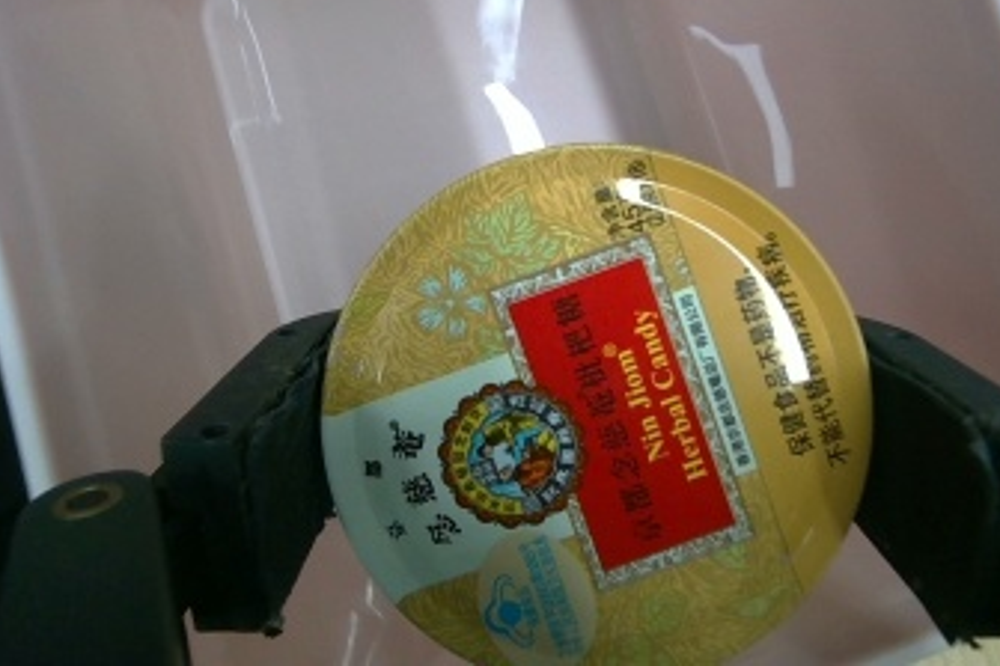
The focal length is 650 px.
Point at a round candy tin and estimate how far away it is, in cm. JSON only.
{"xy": [593, 414], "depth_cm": 7.9}
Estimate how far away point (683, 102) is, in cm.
22.5
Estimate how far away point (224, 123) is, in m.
0.214
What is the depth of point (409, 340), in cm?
7.8
